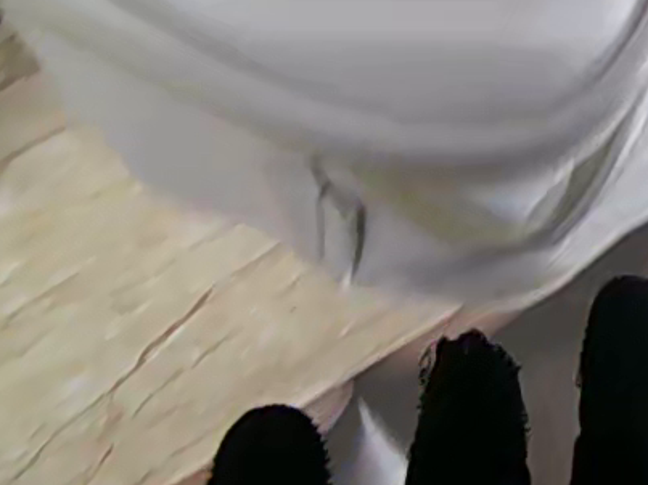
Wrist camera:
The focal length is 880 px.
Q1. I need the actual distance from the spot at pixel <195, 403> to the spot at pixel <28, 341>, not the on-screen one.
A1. approx. 5 inches

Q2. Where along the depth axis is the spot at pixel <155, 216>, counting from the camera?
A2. approx. 13 inches

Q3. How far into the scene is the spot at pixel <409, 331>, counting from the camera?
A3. approx. 23 inches

